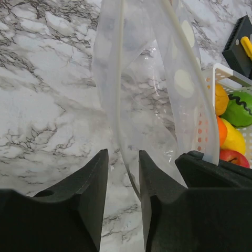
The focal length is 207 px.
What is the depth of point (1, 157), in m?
0.228
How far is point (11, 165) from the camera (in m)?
0.234
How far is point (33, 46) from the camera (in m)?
0.255
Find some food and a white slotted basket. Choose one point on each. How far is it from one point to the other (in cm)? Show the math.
Food: at (239, 108), depth ≈ 42.3 cm
White slotted basket: at (230, 79), depth ≈ 39.4 cm
Offset in the image plane ≈ 6.3 cm
Depth offset = 42.3 − 39.4 = 2.9 cm
Total distance = √(offset in the image plane² + depth offset²) = √(6.3² + 2.9²) = 6.9 cm
